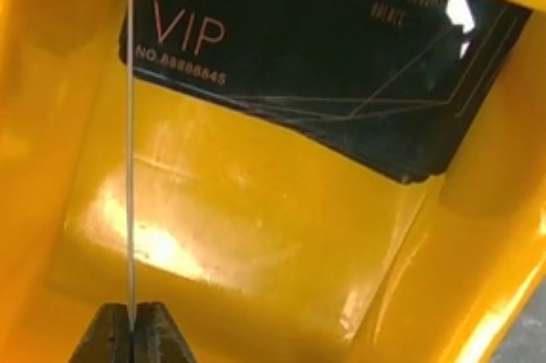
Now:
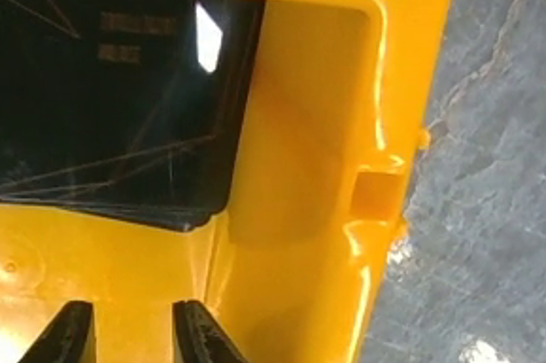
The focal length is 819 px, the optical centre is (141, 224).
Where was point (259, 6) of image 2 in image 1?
[526, 11]
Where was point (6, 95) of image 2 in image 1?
[290, 31]
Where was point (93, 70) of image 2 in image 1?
[367, 28]
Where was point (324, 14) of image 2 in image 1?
out of view
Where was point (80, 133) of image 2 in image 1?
[340, 76]
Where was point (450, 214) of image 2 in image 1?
out of view
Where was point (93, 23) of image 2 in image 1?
out of view
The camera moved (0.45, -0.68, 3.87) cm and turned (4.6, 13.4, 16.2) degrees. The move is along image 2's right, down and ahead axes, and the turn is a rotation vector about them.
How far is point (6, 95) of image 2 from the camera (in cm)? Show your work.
Match in image 1: (290, 31)
Lens distortion: small
Without the rotation = (290, 31) rotated by (-4.6, -13.4, -16.2) degrees = (49, 94)
Parallax in x = 49 - 6 = 43 px
Pixels from centre = 49 - 141 = -92 px
Depth = (focal length * move right - pixels from centre * move ahead) / parallax = (819 * 0.45 - (-92) * 3.87) / 43 = (368.55 - (-356.04)) / 43 = 724.59 / 43 = 16.9 cm
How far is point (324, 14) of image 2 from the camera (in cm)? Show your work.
Match in image 1: out of view, so can't triangulate
Depth: about 12.2 cm
